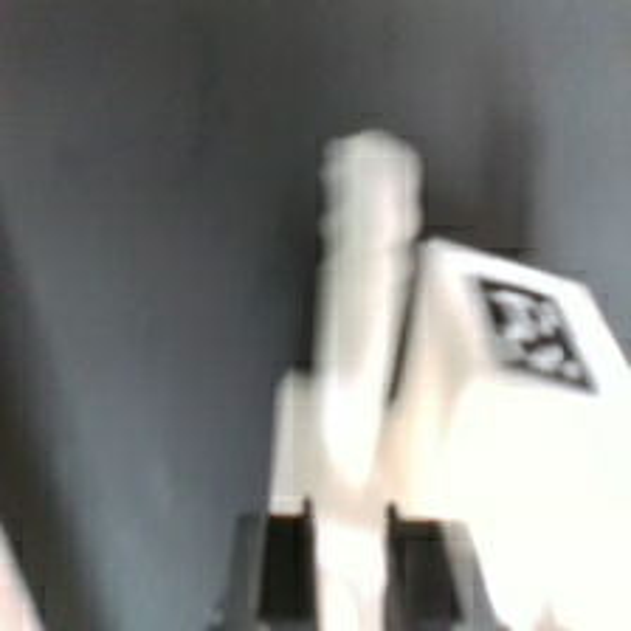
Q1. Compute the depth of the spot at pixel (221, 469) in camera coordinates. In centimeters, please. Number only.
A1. 13.0

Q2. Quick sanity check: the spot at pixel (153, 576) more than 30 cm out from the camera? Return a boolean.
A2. False

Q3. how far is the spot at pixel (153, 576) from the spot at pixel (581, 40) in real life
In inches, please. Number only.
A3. 5.6

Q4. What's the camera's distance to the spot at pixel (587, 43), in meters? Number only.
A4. 0.103

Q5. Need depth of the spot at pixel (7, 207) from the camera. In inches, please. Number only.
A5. 4.3

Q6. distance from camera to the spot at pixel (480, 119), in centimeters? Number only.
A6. 10.6

